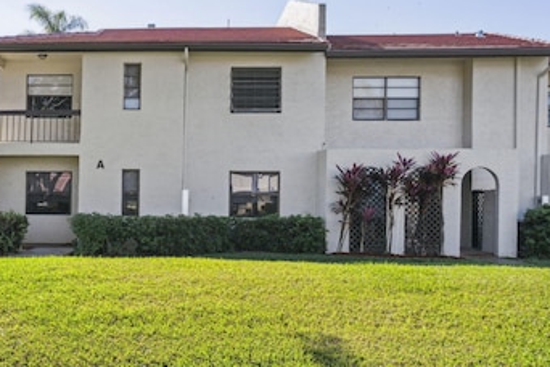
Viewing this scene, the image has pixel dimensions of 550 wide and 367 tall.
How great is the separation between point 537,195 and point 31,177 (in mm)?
14540

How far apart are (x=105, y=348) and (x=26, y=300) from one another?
2065 mm

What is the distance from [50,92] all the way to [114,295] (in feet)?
38.3

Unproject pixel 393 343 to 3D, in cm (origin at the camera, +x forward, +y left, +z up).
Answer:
(677, -127, -176)

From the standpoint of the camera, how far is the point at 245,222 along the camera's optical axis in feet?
49.3

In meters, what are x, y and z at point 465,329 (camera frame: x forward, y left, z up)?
(7.38, -2.21, -1.72)

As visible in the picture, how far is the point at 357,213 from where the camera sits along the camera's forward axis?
15781 millimetres

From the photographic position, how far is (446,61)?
18181 mm

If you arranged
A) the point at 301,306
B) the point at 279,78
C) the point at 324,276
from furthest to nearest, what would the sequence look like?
the point at 279,78
the point at 324,276
the point at 301,306

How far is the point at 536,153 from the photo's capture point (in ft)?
58.6

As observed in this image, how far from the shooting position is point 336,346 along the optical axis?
6.58 m

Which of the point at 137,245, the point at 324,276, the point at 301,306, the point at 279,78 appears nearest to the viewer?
the point at 301,306

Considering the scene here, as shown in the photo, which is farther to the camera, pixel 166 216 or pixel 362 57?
pixel 362 57

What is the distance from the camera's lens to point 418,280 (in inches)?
373

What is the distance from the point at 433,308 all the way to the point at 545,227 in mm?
9436

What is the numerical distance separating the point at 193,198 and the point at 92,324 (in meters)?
10.1

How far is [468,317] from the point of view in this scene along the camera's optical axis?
7790mm

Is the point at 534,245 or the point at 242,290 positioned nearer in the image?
the point at 242,290

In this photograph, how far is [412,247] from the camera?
1601 cm

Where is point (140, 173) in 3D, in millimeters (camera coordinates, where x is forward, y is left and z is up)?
(16585, 3804, 296)

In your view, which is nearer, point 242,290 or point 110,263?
point 242,290

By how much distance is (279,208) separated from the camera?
55.5 ft

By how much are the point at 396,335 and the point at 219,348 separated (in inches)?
82.3
